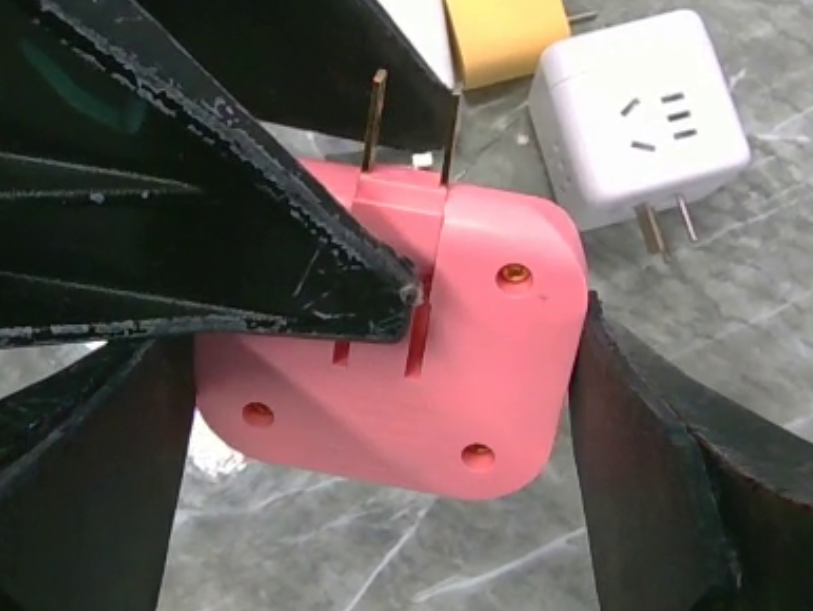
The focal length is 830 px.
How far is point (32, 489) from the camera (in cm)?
8.3
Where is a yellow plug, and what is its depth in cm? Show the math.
Position in the image: (504, 7)
Edges: (451, 34), (564, 6)
Span in the image = √((564 - 451)² + (34 - 6)²) = 116 px
True span ≈ 4.3 cm
Depth = focal length × true span / span in the image = 830 × 4.3 / 116 = 30.8 cm
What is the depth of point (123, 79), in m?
0.098
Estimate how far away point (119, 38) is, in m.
0.095
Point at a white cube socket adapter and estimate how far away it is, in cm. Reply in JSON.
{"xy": [639, 133], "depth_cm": 26.6}
